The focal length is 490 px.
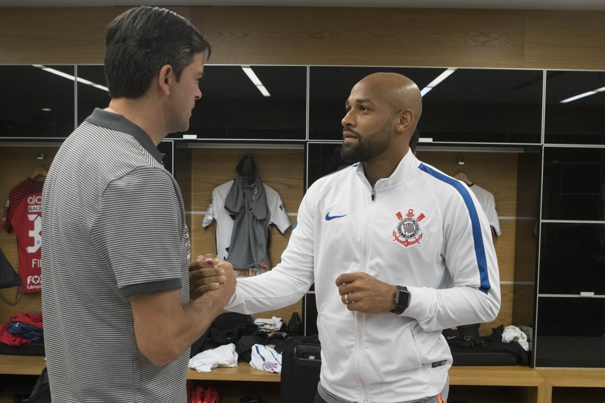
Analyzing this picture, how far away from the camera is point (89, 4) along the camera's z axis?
12.3 ft

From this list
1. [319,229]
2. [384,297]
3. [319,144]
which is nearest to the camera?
[384,297]

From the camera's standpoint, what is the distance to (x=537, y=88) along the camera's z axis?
3314 mm

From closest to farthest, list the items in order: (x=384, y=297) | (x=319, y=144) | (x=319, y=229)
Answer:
(x=384, y=297) < (x=319, y=229) < (x=319, y=144)

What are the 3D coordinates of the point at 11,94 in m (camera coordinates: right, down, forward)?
(-2.08, -0.77, 3.49)

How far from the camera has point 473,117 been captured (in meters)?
3.35

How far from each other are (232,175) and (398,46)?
5.37ft

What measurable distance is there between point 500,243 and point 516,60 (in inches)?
56.0

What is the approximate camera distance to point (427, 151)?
376cm

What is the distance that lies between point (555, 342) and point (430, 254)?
254cm

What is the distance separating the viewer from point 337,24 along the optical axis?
3.71m

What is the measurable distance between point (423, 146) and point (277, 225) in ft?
4.09

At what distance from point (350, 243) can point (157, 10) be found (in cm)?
80

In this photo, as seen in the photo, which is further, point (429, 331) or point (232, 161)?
point (232, 161)

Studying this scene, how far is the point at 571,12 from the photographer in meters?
3.69

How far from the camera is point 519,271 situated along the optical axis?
3695 mm

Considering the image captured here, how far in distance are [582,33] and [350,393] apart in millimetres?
3558

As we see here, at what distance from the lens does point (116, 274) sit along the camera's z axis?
81 cm

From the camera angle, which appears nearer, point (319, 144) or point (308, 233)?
point (308, 233)

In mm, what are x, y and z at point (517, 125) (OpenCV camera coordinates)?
(1474, -523, 3334)

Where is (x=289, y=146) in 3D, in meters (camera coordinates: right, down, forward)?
(-0.10, -0.41, 3.66)

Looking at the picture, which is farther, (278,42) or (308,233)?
(278,42)

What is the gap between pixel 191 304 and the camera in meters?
0.96
